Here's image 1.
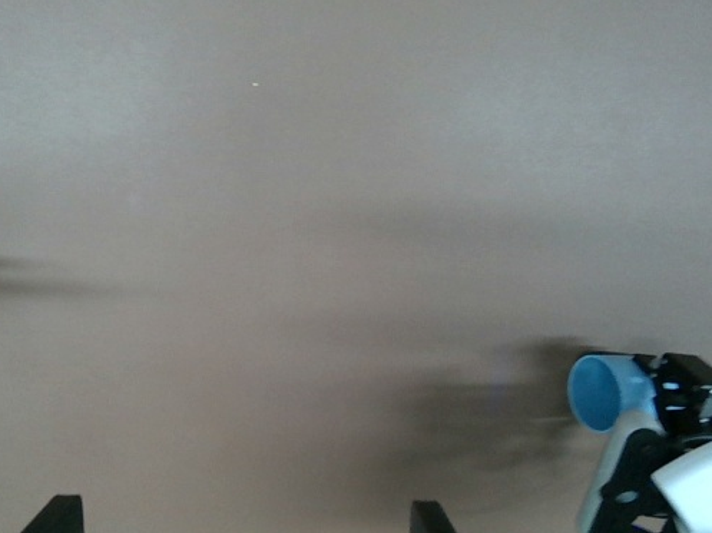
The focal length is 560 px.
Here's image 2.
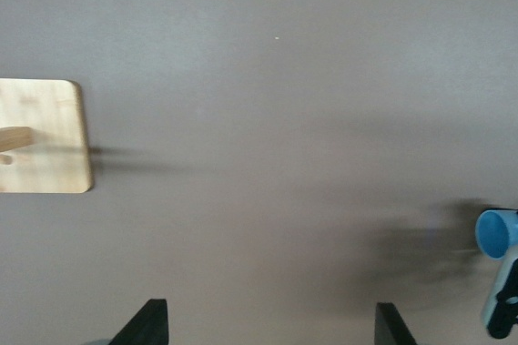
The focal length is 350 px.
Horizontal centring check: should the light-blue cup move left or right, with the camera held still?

left

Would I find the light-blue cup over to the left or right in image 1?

right

